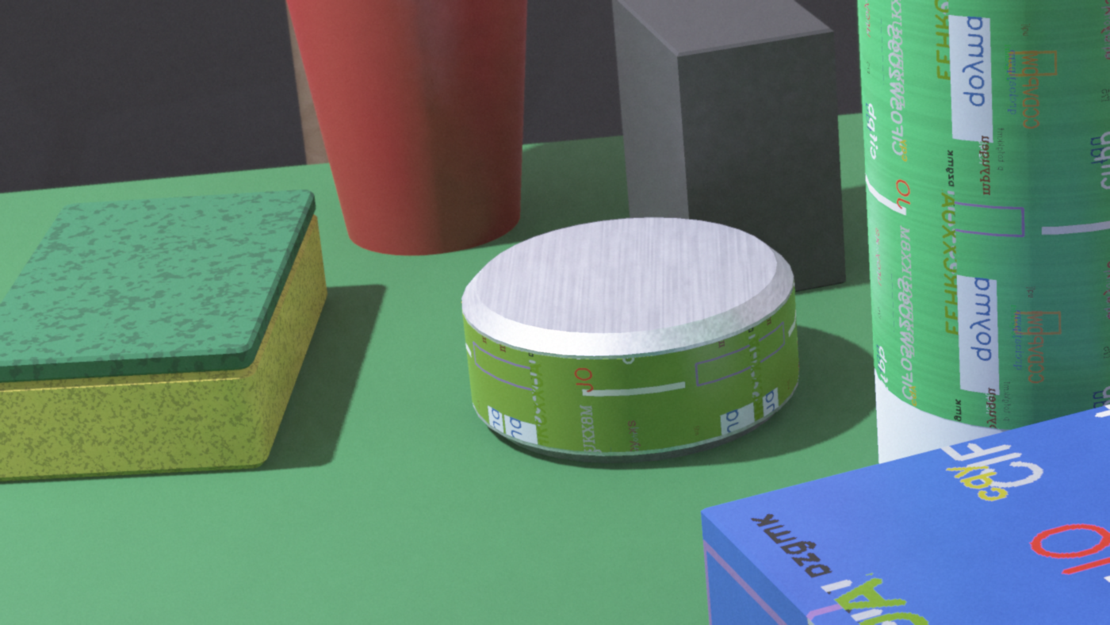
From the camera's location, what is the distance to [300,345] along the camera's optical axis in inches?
28.73

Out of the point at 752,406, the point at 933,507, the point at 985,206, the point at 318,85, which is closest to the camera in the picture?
the point at 933,507

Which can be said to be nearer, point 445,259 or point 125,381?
point 125,381

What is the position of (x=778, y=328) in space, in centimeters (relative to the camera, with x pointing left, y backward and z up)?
(-5.6, -66.6, -0.4)

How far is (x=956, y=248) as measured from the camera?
0.558 m

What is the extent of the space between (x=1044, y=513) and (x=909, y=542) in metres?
0.028

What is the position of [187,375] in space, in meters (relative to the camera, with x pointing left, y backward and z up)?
(0.092, -0.667, -0.016)

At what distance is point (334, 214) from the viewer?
0.842 metres

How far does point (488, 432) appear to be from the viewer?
0.684 meters

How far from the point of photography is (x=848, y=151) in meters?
0.853

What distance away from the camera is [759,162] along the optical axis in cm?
73.3

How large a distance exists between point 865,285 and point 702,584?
174 millimetres

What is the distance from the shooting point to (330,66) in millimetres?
780

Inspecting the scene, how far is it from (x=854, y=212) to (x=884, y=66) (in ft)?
0.811

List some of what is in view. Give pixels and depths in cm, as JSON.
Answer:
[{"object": "box", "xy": [735, 124], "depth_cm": 72.7}, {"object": "can", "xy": [631, 339], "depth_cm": 64.6}]

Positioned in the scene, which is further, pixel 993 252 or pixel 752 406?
pixel 752 406

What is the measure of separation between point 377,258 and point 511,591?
0.218 metres

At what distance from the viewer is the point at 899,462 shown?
53.6cm
